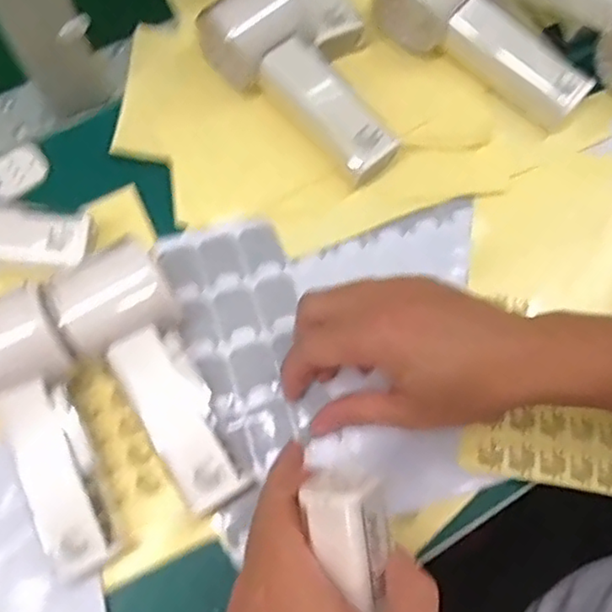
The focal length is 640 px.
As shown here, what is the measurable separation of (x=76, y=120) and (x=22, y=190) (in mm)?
61

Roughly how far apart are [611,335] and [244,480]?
20.0cm

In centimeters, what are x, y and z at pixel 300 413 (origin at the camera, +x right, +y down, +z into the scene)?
(-0.3, 6.2, 37.4)

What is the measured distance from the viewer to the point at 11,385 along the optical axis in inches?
13.19

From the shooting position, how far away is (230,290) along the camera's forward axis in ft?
1.298

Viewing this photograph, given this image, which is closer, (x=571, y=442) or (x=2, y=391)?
(x=2, y=391)

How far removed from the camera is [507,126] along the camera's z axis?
437 mm

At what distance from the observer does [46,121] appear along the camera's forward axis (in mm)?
424

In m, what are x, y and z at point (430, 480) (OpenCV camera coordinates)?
(0.069, 0.097, 0.364)

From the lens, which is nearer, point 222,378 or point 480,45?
point 222,378

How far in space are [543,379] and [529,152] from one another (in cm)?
18.9

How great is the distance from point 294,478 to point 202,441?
5.5 cm

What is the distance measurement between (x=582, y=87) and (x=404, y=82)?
0.114 m

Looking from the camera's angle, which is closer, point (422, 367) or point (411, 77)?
point (422, 367)

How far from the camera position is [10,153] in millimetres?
414

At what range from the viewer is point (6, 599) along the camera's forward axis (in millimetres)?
340

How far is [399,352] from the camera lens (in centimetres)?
32.3

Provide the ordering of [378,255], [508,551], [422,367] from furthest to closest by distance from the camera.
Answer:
[508,551], [378,255], [422,367]

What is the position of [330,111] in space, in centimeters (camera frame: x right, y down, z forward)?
(1.6, -12.9, 42.3)

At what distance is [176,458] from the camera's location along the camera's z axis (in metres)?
0.339

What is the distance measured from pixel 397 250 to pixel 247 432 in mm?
147

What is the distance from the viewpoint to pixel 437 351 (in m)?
0.318

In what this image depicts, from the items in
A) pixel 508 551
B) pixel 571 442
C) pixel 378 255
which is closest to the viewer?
pixel 571 442
